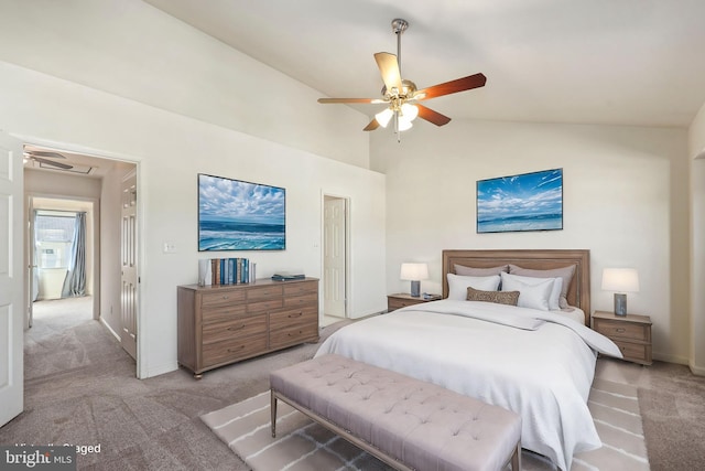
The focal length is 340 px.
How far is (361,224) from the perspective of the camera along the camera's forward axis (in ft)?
18.6

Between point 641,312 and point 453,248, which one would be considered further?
point 453,248

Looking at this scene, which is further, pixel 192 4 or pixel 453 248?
pixel 453 248

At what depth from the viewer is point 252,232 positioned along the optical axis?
4.20m

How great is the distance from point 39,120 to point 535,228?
5177 millimetres

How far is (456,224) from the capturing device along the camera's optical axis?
16.8 ft

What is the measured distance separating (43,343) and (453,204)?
5.81m

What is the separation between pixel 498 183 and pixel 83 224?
9659mm

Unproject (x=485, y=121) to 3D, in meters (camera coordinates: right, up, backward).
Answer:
(1.87, 1.60, -4.80)

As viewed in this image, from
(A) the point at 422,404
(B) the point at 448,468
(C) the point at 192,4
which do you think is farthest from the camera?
(C) the point at 192,4

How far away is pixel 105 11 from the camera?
326 centimetres

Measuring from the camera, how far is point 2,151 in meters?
2.40

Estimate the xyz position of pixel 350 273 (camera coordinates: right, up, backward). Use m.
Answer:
(-0.03, -0.61, -5.52)

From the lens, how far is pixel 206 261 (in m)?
3.55

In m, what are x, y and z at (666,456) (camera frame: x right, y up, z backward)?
(1.86, -1.31, -2.02)

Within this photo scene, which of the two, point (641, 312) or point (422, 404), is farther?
point (641, 312)

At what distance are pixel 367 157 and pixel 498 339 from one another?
4.44 metres

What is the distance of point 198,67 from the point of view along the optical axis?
397 cm

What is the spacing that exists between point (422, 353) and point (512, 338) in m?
0.71

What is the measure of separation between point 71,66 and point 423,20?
10.3ft

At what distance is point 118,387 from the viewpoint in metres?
3.01

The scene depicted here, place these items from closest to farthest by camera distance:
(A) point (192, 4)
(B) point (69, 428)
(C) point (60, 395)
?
(B) point (69, 428), (C) point (60, 395), (A) point (192, 4)

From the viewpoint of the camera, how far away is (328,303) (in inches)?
236
